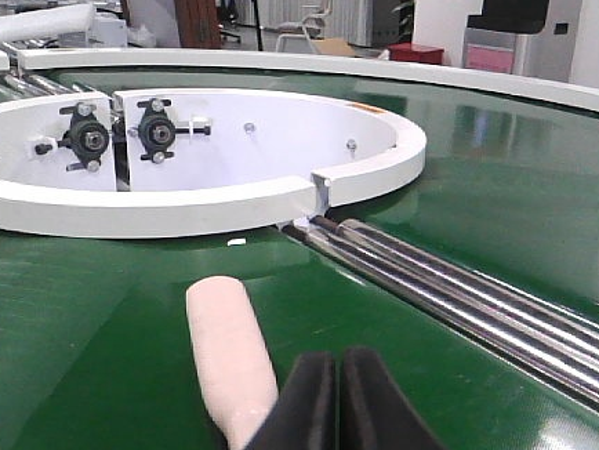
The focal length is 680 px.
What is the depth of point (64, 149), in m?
1.021
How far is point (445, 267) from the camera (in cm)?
61.4
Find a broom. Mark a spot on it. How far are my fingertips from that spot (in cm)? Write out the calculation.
Where the fingertips would meet: pixel (336, 399), depth ~ 12.0 cm
Broom: pixel (228, 355), depth ~ 35.7 cm
Forward = object depth - fingertip depth = 35.7 - 12.0 = 23.7 cm
Right of the fingertips ~ -5.6 cm
Down from the fingertips ~ 3.6 cm
Distance = sqrt(forward**2 + right**2 + down**2) = sqrt(23.7**2 + (-5.6)**2 + 3.6**2) = 24.6 cm
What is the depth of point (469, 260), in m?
0.641
